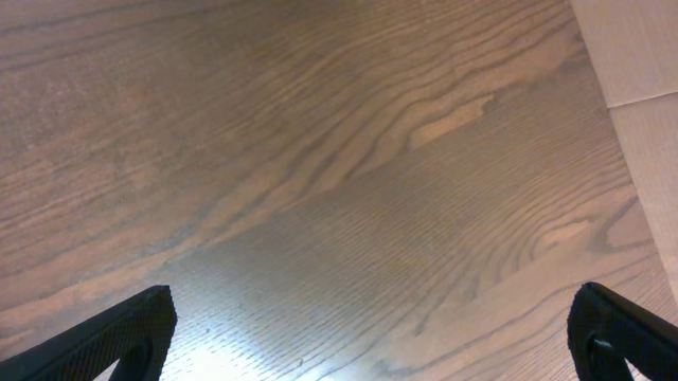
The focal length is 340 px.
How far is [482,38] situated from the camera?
0.383 metres

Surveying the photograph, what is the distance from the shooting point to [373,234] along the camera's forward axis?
13.69 inches

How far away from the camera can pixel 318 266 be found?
0.332 m

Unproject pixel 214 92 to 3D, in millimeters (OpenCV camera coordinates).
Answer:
(-109, -87, 308)

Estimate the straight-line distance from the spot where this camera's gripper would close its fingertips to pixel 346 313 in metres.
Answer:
0.261

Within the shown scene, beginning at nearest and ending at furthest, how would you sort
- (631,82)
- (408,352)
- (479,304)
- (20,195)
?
(20,195) → (408,352) → (479,304) → (631,82)

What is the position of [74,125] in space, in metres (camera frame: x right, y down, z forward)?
(-0.214, -0.052, 0.278)

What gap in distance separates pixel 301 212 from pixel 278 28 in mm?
176

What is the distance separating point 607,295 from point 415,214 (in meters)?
0.294

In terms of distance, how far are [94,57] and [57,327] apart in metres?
0.223

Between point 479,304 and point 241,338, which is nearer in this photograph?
point 241,338

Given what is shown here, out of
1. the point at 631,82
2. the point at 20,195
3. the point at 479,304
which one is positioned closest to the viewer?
the point at 20,195

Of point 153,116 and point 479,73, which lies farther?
point 479,73

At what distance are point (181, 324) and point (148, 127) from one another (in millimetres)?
174

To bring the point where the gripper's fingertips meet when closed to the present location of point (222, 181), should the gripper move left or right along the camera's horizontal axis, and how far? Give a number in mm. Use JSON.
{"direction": "left", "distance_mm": 101}

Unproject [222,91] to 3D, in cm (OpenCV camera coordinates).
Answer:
(-10.2, -8.8, 31.0)

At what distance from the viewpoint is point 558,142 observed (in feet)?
1.351

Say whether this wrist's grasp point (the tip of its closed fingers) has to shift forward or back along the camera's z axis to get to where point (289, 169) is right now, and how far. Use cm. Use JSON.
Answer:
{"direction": "forward", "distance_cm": 23.1}

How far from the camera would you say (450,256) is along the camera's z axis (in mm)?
371

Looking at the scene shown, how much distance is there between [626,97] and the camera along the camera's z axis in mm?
417

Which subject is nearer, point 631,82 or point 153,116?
point 153,116

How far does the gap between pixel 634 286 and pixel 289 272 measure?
45.3 cm

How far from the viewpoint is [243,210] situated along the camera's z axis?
31.4cm

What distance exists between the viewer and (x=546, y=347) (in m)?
0.081

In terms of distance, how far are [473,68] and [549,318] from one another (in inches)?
12.07

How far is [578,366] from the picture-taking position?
70 millimetres

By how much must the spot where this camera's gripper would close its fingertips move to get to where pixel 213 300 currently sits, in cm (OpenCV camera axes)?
(-10.9, 6.5, 21.2)
